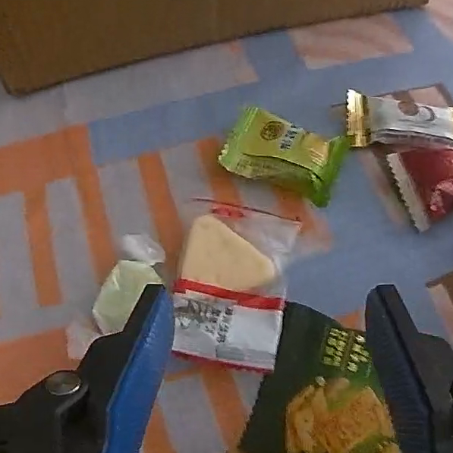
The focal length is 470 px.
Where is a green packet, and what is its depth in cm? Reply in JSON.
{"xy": [268, 149], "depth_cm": 17.4}
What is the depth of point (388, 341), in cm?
9.6
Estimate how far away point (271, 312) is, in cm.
14.6
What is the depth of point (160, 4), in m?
0.181
